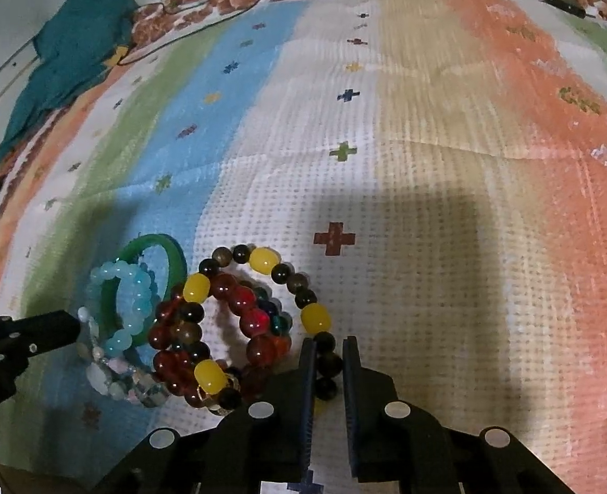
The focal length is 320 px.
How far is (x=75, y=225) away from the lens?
0.247 metres

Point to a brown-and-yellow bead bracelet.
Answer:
(260,258)

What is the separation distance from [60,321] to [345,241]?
174mm

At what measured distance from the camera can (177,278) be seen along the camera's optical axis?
0.171 meters

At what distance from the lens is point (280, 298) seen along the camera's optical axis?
0.149 m

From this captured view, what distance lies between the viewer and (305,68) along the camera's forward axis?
26.0cm

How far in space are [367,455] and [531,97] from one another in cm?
25.3

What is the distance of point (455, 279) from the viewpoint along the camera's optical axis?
130 mm

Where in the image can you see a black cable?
(220,20)

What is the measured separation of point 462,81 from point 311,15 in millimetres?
264

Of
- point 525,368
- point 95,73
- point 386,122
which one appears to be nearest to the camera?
point 525,368

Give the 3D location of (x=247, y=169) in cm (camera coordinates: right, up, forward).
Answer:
(-3.6, 5.0, 20.2)

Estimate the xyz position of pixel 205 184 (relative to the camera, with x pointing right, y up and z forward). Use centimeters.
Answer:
(-6.7, 4.3, 20.9)

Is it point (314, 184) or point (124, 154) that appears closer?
point (314, 184)

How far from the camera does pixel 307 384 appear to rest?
89mm

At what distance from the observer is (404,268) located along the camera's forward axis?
14.0cm

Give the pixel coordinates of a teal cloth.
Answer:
(70,52)

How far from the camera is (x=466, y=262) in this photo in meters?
0.131

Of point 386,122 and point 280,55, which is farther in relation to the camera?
point 280,55

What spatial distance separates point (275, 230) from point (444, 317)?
3.75 inches
